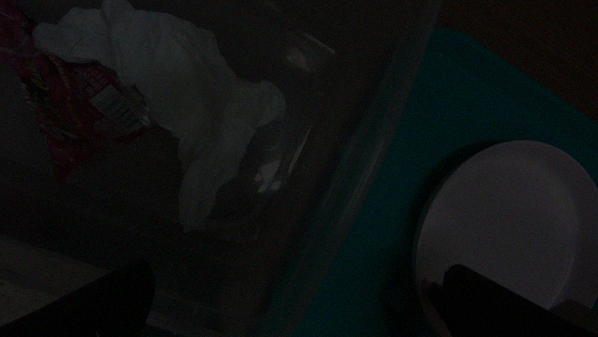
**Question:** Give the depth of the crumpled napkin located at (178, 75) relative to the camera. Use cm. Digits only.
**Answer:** 15.7

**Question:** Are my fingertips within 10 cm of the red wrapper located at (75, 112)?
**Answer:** no

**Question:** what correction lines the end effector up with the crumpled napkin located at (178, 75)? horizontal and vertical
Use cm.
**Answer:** left: 6.2, up: 4.7

